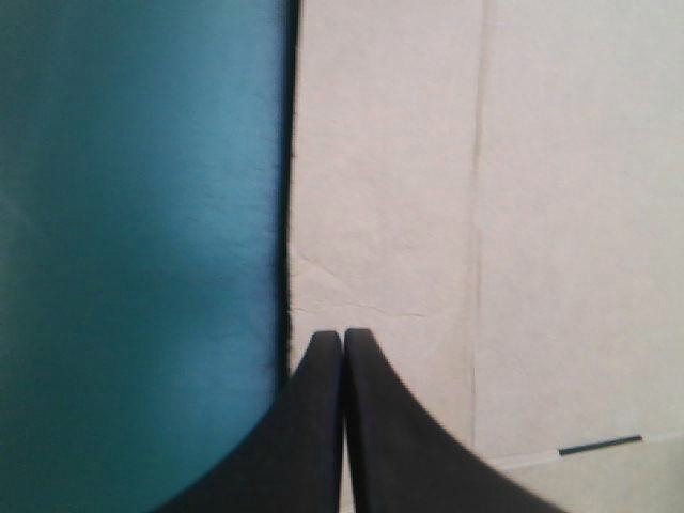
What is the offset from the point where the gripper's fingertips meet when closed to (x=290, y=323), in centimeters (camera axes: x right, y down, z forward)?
(-2.4, 1.3, 13.0)

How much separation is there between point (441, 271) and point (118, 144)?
0.17m

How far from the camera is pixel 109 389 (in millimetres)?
226

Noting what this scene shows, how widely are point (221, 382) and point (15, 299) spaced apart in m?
0.09

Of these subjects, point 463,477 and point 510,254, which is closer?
point 463,477

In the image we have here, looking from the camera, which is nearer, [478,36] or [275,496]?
[275,496]

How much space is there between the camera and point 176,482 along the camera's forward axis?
0.23 m

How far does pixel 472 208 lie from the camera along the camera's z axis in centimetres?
27.9

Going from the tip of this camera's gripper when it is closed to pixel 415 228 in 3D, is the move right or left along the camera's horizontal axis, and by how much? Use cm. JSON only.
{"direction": "right", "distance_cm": 3.8}

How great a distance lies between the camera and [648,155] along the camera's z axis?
12.33 inches

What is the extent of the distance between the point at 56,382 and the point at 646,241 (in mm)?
317

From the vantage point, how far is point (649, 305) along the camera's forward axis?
0.32 m

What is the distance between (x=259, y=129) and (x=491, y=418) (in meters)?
0.19

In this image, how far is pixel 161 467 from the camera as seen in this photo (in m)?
0.23

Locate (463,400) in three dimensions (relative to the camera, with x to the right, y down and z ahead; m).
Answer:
(0.066, 0.089, 0.279)

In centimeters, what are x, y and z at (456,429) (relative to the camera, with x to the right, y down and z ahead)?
(6.2, 10.4, 27.8)

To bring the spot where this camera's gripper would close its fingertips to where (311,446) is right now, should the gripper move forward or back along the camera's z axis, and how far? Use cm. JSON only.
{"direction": "back", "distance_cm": 4.7}

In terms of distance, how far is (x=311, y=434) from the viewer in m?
0.08

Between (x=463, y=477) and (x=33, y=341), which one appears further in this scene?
(x=33, y=341)

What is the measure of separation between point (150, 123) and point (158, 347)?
0.10 m

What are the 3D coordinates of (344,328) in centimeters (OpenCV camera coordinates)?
(0.3, 4.8, 25.8)

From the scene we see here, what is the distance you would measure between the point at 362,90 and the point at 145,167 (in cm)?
10.8

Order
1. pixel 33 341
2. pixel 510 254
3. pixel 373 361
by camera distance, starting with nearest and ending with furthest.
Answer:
pixel 373 361, pixel 33 341, pixel 510 254

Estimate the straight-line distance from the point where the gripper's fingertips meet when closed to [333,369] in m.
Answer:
0.02

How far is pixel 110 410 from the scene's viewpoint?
226 mm

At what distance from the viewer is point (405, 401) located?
8.6 centimetres

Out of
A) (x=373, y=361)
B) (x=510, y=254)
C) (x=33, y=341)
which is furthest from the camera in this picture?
(x=510, y=254)
